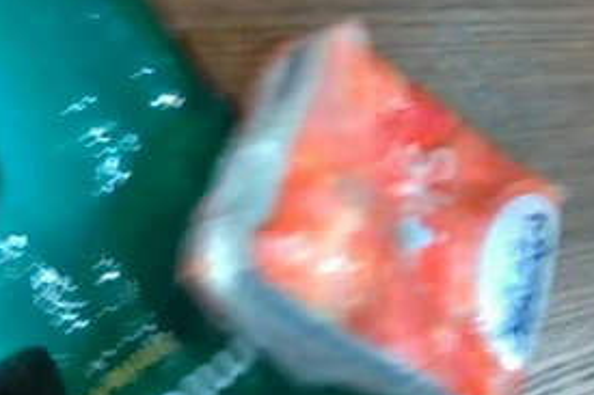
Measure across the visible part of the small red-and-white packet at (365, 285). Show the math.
Real size ≈ 6.1 cm
Edge pixels: (322, 383), (445, 107)
Size in pixels = √((445 - 322)² + (383 - 107)²) = 302 px
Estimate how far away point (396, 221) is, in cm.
12.9
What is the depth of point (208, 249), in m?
0.115
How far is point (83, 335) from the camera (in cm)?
12.5
